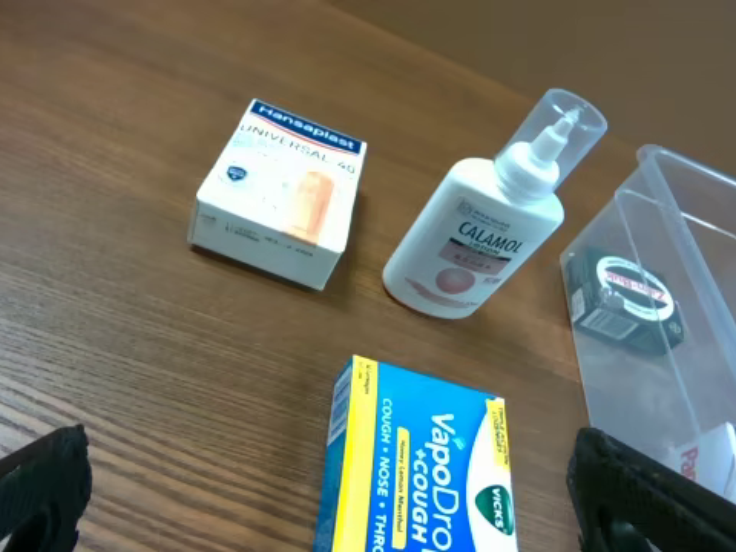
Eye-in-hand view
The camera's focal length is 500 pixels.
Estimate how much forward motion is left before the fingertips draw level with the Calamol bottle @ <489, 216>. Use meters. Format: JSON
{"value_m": 0.157}

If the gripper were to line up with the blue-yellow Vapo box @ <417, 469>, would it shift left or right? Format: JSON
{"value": "right"}

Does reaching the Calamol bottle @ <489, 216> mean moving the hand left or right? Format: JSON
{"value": "right"}

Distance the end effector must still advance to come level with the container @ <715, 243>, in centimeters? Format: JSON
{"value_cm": 25.8}

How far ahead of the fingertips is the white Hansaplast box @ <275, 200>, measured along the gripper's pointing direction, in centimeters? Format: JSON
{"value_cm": 18.3}

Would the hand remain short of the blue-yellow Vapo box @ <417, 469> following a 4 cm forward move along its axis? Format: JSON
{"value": true}

